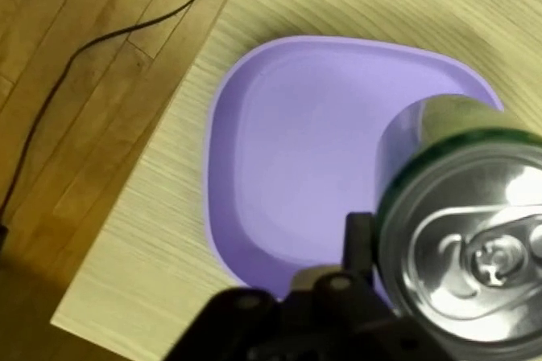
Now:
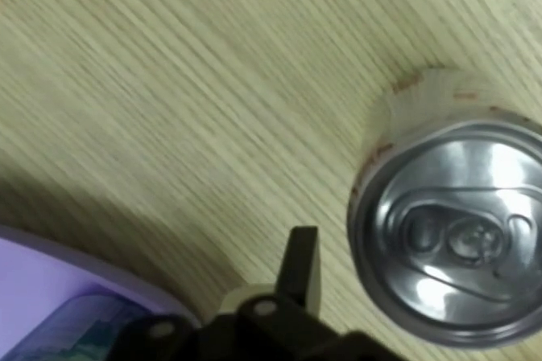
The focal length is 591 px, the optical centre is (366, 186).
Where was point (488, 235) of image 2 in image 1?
moved
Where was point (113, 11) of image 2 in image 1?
out of view
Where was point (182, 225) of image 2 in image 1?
[438, 13]
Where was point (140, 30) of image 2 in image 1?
out of view
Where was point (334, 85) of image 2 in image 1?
out of view
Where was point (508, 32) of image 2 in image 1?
out of view
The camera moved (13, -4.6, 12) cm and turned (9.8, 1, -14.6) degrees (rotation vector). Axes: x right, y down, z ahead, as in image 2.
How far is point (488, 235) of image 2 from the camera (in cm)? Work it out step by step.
In image 1: it moved, so can't triangulate
Estimated depth ≈ 13.0 cm
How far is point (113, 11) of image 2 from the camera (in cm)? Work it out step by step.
In image 1: out of view, so can't triangulate
Estimated depth ≈ 22.2 cm
